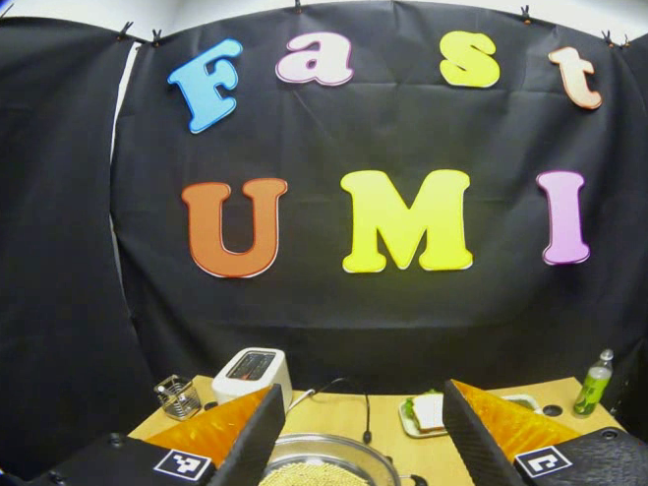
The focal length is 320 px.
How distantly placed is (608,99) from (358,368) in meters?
1.24

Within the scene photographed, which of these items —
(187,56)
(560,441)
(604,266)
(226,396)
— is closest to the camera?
(560,441)

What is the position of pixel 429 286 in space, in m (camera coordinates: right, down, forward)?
(0.267, 0.127, 0.762)

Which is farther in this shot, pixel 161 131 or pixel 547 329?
pixel 161 131

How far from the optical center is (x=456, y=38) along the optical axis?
0.67 meters

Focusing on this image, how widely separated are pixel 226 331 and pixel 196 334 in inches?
4.26

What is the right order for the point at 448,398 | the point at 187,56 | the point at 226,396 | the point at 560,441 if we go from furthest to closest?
the point at 187,56 > the point at 226,396 > the point at 448,398 > the point at 560,441

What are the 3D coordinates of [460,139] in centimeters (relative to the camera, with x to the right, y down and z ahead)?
(34.5, -31.1, 71.7)

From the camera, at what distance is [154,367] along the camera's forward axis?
0.89 m

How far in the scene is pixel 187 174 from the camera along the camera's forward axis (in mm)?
814

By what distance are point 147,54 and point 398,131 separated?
922 millimetres

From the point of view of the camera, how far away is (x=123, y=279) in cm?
83.4

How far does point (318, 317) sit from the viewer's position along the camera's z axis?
80.9 centimetres

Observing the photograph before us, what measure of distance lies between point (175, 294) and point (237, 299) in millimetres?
201

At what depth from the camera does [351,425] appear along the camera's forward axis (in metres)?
0.59

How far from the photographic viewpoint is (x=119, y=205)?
0.82 meters

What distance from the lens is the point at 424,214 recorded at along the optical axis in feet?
2.48

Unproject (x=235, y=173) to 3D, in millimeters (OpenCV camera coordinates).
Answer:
(-242, -211, 806)

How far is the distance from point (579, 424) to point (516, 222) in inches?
24.02

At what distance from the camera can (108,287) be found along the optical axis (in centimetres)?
76.6

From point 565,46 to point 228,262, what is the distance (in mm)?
1313

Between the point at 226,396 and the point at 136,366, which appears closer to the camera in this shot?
the point at 226,396

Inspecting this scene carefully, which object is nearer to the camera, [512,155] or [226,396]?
[226,396]
